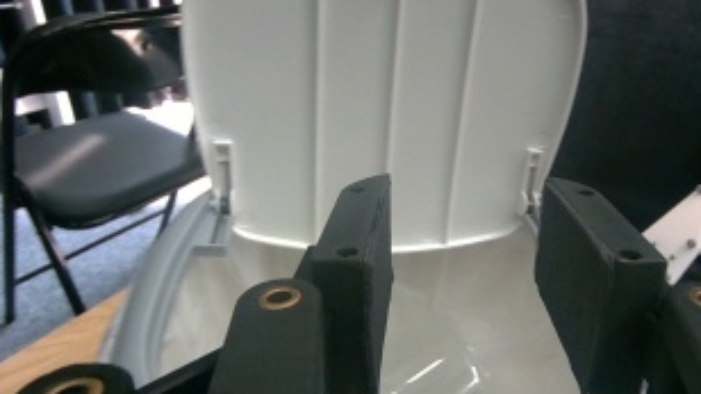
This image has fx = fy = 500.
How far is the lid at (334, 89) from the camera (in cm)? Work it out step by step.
True size ≈ 16.8 cm
Endpoints: (190, 89), (574, 89)
Size in the image = 574 - 190 = 384 px
Depth = focal length · true size / size in the image = 500 · 16.8 / 384 = 21.9 cm
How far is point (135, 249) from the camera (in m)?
1.487
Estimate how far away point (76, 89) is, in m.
0.821
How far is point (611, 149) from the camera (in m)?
1.318
